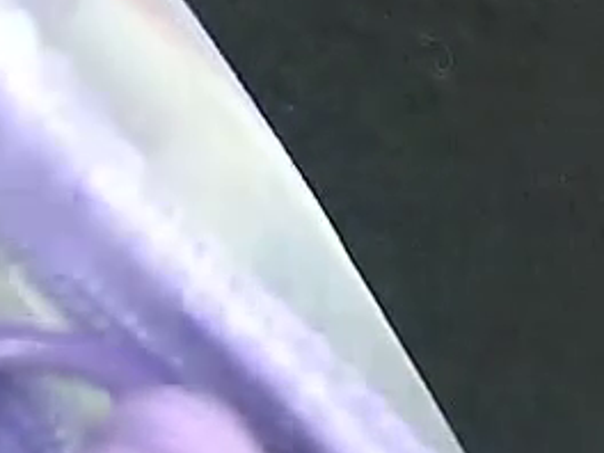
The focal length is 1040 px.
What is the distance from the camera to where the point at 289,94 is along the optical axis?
29.0 centimetres

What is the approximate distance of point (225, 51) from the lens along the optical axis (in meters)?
0.28

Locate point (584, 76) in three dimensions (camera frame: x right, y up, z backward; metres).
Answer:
(0.089, 0.047, -0.343)

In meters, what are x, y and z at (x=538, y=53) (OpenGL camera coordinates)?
(0.073, 0.054, -0.334)

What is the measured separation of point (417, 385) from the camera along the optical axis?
12.18 inches

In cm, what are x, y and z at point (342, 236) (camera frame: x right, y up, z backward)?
(1.1, -0.3, -29.8)

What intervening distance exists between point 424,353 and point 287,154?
74mm

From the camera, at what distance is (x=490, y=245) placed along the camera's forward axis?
32.6 cm

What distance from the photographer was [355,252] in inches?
11.81

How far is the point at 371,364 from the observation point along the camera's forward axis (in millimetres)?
299

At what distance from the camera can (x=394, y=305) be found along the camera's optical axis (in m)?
0.31

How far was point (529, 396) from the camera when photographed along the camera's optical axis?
1.086ft

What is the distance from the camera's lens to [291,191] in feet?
0.93
